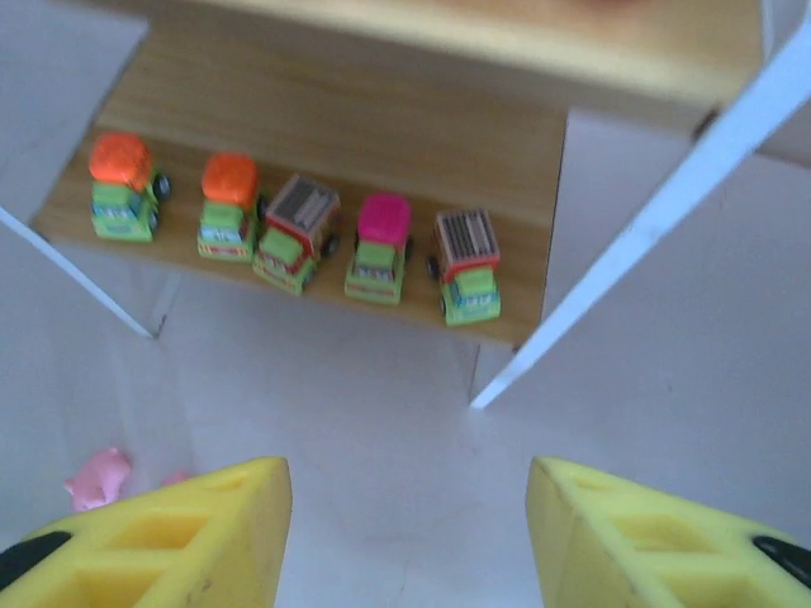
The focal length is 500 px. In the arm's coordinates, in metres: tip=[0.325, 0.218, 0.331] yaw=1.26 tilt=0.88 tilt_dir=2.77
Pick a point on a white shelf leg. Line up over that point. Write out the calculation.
White shelf leg: at (778, 91)
Where the gripper would land: (380, 510)
Gap right in the image ~ 0.073 m
Gap up in the image ~ 0.072 m
Image right, in the arm's axes = (cos(yaw), sin(yaw)) = (cos(1.26), sin(1.26)) = (0.306, 0.952)
Image up, in the arm's axes = (-sin(yaw), cos(yaw)) = (-0.952, 0.306)
Move = gap right * image right + gap up * image up = 0.073 * (0.306, 0.952) + 0.072 * (-0.952, 0.306) = (-0.046, 0.092) m
Goal = tip + move = (0.325, 0.218) + (-0.046, 0.092) = (0.279, 0.310) m
Length of the move = sqrt((-0.046)**2 + 0.092**2) = 0.103 m
Already lined up (within 0.02 m)? 0.103 >= 0.02, so no
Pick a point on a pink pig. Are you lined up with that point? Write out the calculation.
Pink pig: at (96, 484)
Where the gripper would land: (380, 510)
Gap right in the image ~ -0.203 m
Gap up in the image ~ 0.016 m
Image right, in the arm's axes = (cos(yaw), sin(yaw)) = (cos(1.26), sin(1.26)) = (0.306, 0.952)
Image up, in the arm's axes = (-sin(yaw), cos(yaw)) = (-0.952, 0.306)
Move = gap right * image right + gap up * image up = -0.203 * (0.306, 0.952) + 0.016 * (-0.952, 0.306) = (-0.077, -0.188) m
Goal = tip + move = (0.325, 0.218) + (-0.077, -0.188) = (0.248, 0.030) m
Length of the move = sqrt((-0.077)**2 + (-0.188)**2) = 0.203 m
Lined up (within 0.02 m)? 0.203 >= 0.02, so no
